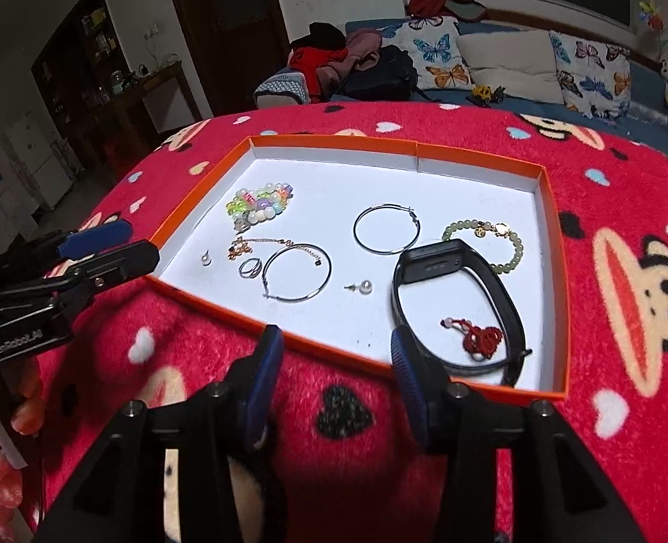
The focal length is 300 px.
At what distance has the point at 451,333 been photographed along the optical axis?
0.519 ft

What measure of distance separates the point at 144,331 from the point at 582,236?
1.181 ft

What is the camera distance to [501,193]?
0.217m

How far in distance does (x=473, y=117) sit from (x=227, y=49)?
93.20 inches

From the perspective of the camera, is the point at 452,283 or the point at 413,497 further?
the point at 452,283

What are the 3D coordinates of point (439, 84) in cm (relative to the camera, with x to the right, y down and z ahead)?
(51.7, -91.1, 117.6)

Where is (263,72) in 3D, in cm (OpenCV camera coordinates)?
(-56.0, -154.4, 189.2)

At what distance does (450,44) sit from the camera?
1.126m

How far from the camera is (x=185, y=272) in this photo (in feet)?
0.738

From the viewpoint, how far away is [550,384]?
4.54 inches

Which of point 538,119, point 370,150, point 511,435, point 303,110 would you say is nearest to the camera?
point 511,435

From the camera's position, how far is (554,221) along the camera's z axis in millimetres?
161

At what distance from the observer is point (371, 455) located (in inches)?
5.02

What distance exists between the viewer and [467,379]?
0.139 metres

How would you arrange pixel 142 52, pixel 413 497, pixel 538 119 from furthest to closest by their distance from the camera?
pixel 142 52
pixel 538 119
pixel 413 497

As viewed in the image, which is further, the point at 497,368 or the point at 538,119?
the point at 538,119

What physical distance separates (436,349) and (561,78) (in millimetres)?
1769

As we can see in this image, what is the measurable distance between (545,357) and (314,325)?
0.140 metres

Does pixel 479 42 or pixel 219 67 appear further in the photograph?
pixel 219 67

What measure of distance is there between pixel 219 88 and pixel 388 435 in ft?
8.681

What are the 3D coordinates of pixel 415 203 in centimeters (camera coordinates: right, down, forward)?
(6.5, -5.4, 22.7)

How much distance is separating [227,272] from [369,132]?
0.230 meters

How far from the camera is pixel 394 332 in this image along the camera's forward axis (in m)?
0.118
